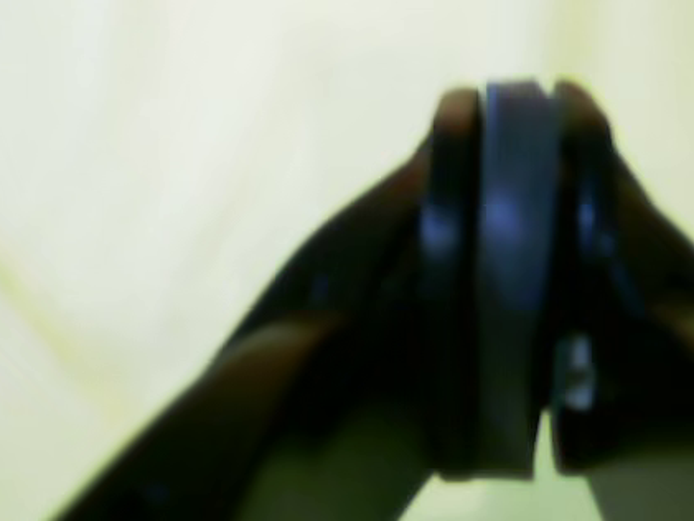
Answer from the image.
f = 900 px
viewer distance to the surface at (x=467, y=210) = 9.0 cm
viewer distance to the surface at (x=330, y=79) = 23.4 cm
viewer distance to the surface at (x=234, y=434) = 7.2 cm
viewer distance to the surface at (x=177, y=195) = 25.1 cm
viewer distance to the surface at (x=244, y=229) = 24.1 cm
